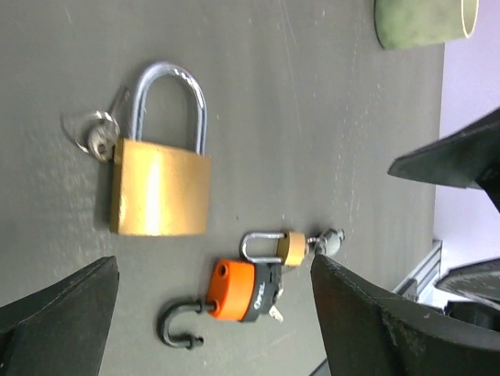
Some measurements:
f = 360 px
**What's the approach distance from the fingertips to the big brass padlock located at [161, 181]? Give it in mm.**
Estimated 64 mm.

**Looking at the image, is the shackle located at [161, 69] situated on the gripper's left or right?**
That's left.

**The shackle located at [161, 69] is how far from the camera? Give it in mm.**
Its depth is about 202 mm.

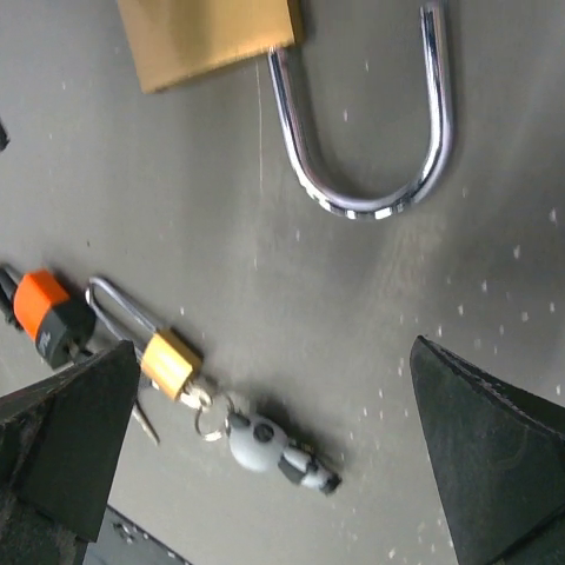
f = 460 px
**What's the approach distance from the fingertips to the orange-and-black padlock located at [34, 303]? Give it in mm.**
Estimated 73 mm.

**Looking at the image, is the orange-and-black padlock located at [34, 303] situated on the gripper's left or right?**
That's left.

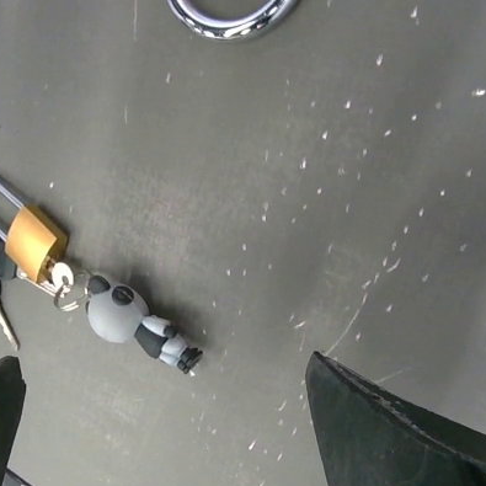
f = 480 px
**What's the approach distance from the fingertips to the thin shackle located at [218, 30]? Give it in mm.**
Estimated 103 mm.

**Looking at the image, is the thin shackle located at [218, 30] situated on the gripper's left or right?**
That's right.

